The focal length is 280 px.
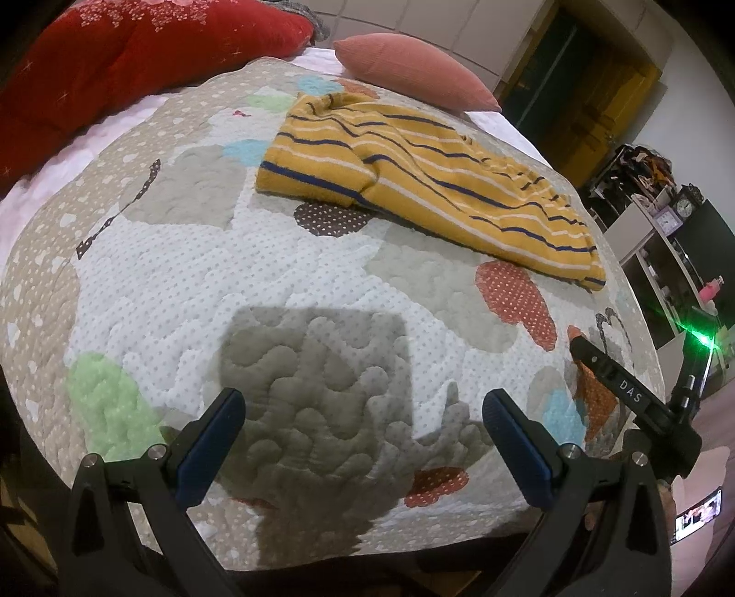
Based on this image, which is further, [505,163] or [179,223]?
[505,163]

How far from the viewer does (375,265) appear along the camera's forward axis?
0.179m

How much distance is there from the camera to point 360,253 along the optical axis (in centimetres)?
18.2

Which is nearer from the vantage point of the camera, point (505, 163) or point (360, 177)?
point (360, 177)

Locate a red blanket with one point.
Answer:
(115,60)

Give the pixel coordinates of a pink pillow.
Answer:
[413,64]

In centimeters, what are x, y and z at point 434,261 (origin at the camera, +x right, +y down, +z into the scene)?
(5.2, -3.4, 20.3)

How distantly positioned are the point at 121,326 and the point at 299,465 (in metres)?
0.113

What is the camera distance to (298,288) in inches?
5.85

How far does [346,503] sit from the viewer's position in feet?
0.363

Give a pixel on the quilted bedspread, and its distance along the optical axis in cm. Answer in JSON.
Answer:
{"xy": [229, 275], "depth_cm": 13.8}

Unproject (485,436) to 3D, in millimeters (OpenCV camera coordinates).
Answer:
(71, 76, 143)

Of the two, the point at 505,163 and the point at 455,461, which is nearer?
the point at 455,461

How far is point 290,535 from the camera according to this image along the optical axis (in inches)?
3.81

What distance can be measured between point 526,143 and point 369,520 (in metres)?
1.111

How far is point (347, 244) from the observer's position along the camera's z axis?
0.602 feet

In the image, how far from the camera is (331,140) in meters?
0.192

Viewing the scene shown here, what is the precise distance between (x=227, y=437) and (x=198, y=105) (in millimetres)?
391

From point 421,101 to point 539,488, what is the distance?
2.486 feet

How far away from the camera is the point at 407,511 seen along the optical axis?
116 mm
